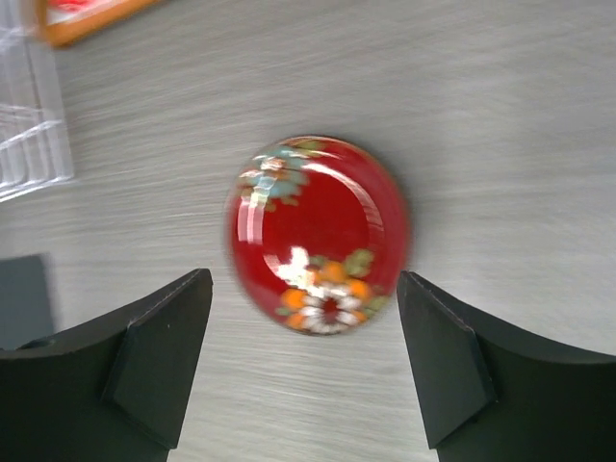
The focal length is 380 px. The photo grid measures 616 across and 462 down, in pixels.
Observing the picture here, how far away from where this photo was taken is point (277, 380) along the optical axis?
34.3 centimetres

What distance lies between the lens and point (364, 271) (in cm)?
28.3

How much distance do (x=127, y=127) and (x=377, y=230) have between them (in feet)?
0.950

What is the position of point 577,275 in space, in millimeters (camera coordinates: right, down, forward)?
(174, 29, 242)

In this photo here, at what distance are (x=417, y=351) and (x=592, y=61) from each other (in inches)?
8.89

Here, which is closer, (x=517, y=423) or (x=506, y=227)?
(x=517, y=423)

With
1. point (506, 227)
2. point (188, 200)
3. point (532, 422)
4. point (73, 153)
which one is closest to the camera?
point (532, 422)

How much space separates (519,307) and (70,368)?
27.0cm

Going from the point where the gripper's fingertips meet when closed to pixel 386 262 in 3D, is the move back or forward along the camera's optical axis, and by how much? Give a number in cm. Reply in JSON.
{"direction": "forward", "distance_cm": 12.5}

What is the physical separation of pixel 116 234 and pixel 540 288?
0.402 meters

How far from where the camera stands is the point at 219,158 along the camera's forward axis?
348 mm

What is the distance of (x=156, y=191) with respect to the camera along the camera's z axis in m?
0.383

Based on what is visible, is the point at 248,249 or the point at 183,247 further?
the point at 183,247

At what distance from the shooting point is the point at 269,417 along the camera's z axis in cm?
34.9

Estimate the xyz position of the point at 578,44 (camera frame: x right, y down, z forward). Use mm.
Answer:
(167, -115, 232)

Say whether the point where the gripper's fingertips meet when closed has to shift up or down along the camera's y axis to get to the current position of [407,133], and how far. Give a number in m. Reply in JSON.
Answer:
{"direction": "up", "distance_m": 0.090}

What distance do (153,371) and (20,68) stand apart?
1.743 feet

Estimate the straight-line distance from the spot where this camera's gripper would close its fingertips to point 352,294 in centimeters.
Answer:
14.8

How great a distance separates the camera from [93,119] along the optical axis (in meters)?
0.412

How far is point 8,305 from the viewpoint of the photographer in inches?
19.96

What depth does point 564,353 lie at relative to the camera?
6.8cm

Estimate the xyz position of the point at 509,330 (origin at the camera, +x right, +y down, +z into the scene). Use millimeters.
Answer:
(46, 23, 86)

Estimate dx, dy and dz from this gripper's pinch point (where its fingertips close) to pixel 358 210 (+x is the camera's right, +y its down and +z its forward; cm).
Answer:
(3.9, -3.3, 12.8)

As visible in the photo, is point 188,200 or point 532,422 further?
point 188,200

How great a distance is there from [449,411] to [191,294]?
8.4 centimetres

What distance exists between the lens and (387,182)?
270 mm

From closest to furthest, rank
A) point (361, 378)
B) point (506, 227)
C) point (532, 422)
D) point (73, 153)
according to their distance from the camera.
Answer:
point (532, 422)
point (506, 227)
point (361, 378)
point (73, 153)
